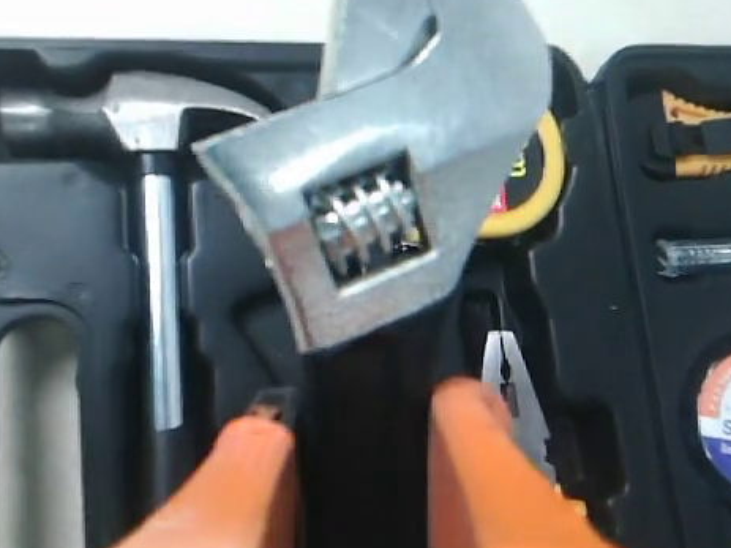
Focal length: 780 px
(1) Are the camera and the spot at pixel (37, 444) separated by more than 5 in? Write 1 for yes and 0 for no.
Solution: 1
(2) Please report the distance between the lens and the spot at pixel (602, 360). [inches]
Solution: 10 in
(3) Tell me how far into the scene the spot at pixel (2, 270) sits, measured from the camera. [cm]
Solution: 22 cm
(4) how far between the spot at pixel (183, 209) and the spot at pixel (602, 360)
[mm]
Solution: 140 mm
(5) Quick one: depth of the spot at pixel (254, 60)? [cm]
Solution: 25 cm
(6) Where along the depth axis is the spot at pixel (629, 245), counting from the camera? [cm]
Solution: 26 cm
